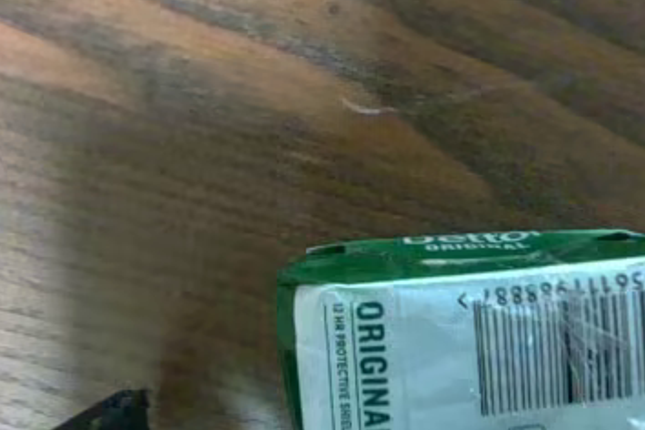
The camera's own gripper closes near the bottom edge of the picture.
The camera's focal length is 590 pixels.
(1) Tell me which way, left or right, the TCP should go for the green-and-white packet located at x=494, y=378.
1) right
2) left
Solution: 1
